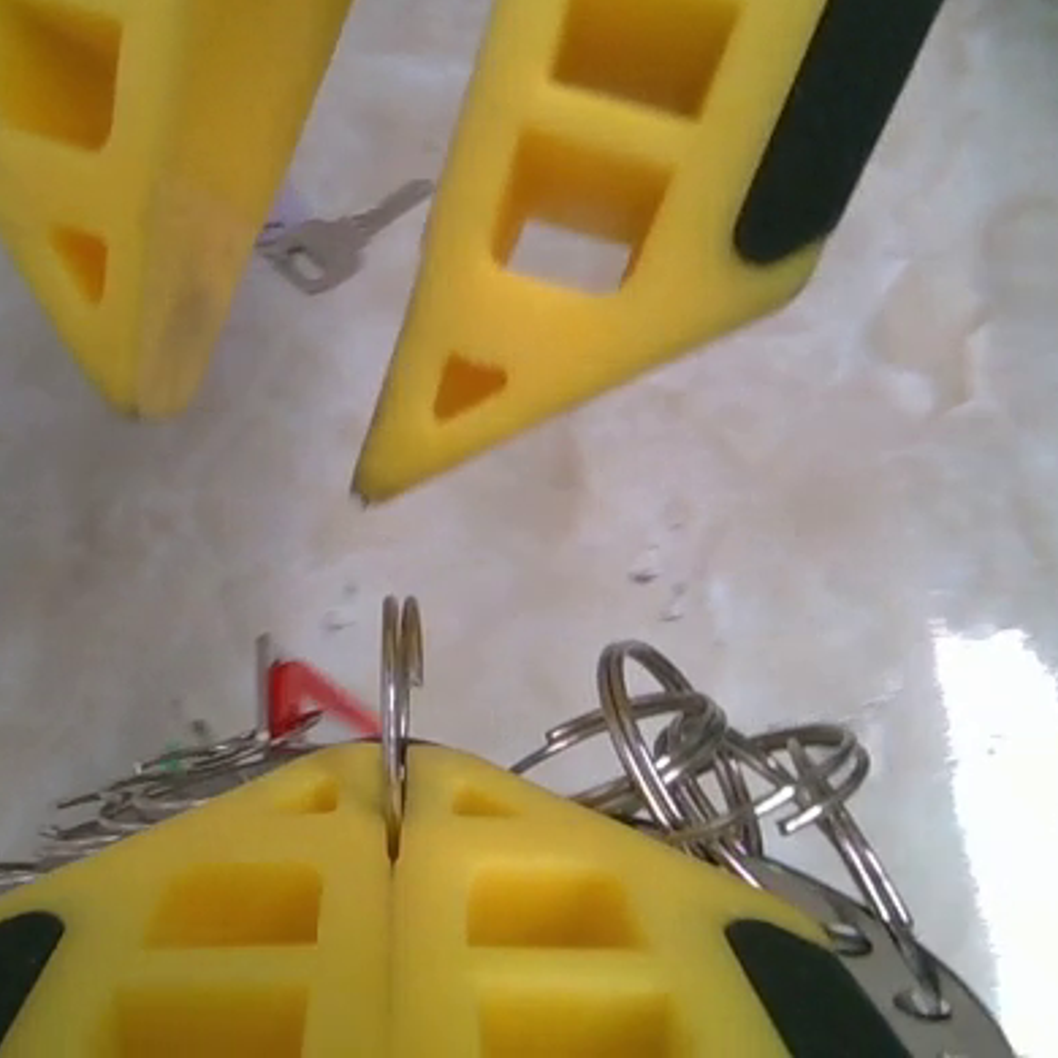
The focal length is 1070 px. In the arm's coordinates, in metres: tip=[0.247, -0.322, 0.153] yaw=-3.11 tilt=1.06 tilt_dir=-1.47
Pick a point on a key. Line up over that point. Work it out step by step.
Key: at (316, 256)
Going straight down, the gripper lands at: (478, 991)
Gap right in the image: about -0.040 m
Gap up in the image: about 0.190 m
Image right, in the arm's axes = (cos(yaw), sin(yaw)) = (cos(-3.11), sin(-3.11)) = (-1.000, -0.032)
Image up, in the arm's axes = (-sin(yaw), cos(yaw)) = (0.032, -1.000)
Move = gap right * image right + gap up * image up = -0.040 * (-1.000, -0.032) + 0.190 * (0.032, -1.000) = (0.046, -0.189) m
Target = tip + move = (0.247, -0.322) + (0.046, -0.189) = (0.293, -0.511) m
Length of the move = sqrt(0.046^2 + (-0.189)^2) = 0.195 m
Lined up already (within 0.02 m)? 0.195 >= 0.02, so no
